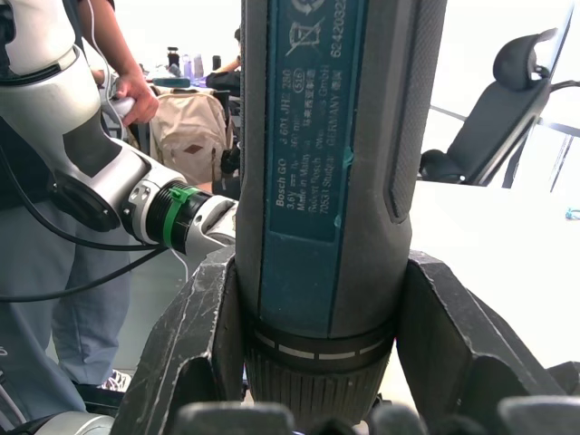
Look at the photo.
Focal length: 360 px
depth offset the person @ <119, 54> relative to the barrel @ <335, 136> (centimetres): 72.3
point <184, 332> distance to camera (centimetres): 6.1
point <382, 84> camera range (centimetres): 5.7
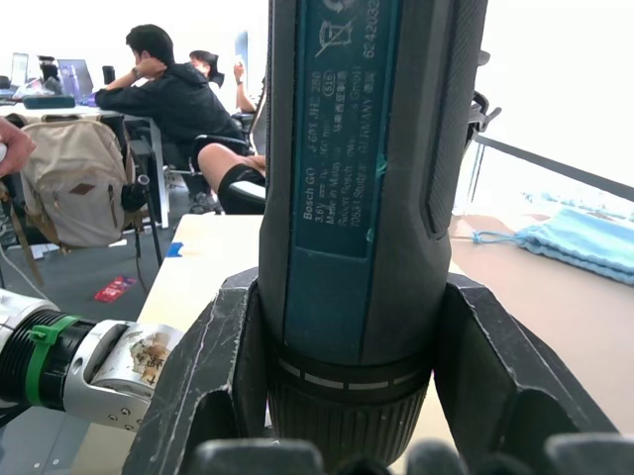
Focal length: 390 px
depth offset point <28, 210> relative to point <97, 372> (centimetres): 92.5
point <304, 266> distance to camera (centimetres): 6.8
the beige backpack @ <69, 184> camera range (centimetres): 112.3
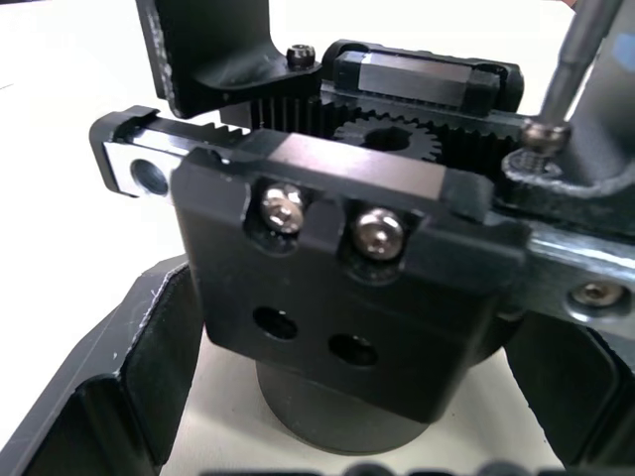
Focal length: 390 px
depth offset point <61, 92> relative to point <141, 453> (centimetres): 15.8
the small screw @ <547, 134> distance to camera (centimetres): 4.2
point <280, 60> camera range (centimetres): 6.6
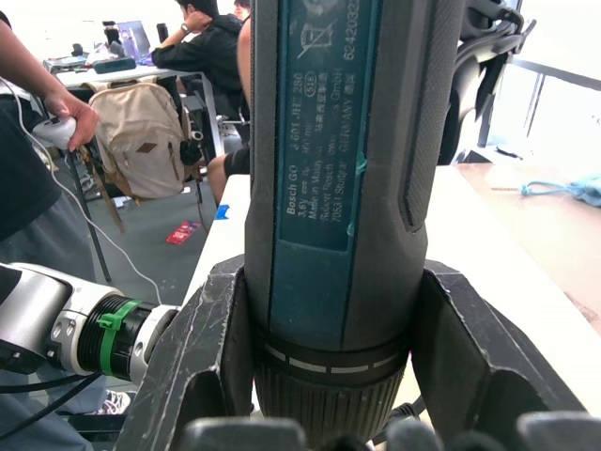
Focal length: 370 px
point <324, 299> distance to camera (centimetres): 6.7
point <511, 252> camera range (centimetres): 43.1
